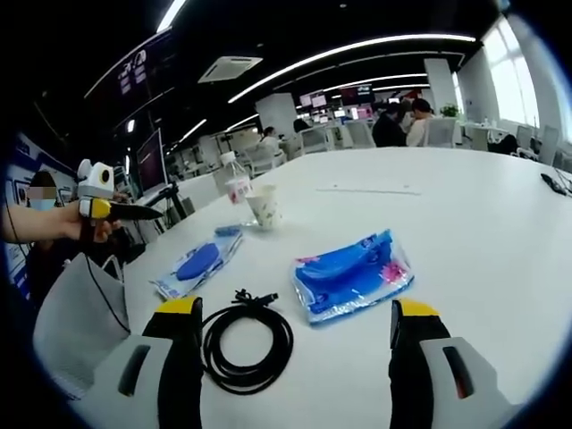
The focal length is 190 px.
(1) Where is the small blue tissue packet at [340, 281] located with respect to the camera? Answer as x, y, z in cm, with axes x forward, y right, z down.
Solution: (20.4, 5.4, 7.4)
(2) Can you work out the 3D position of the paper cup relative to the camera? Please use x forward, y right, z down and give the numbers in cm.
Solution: (35.5, -6.2, -3.3)
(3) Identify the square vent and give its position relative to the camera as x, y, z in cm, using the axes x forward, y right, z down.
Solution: (234.1, -116.0, -261.5)
